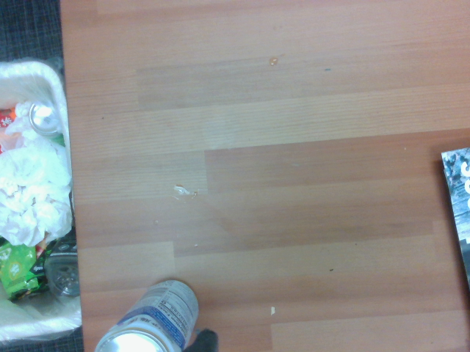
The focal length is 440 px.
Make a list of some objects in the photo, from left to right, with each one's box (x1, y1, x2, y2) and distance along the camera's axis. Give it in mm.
crumpled white tissue: [0, 104, 72, 246], 617 mm
green snack wrapper: [0, 241, 40, 298], 600 mm
white trash bin: [0, 61, 82, 345], 523 mm
red wrapper: [0, 108, 16, 154], 634 mm
green snack wrapper: [51, 134, 65, 147], 584 mm

